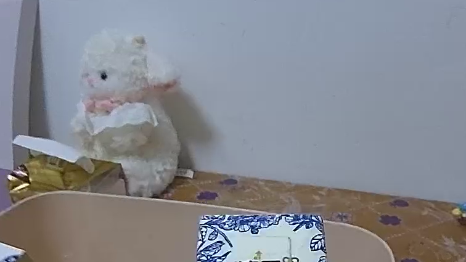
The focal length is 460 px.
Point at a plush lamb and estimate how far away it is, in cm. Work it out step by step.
Position in the image: (120, 122)
Edges: (121, 165), (140, 35)
Apparent span = √((140 - 121)² + (165 - 35)²) = 131 px
Actual span ≈ 17.6 cm
Depth = focal length × actual span / apparent span = 460 × 17.6 / 131 = 61.8 cm
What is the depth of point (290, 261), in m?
0.138
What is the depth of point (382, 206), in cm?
62.2
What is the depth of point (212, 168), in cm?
71.3
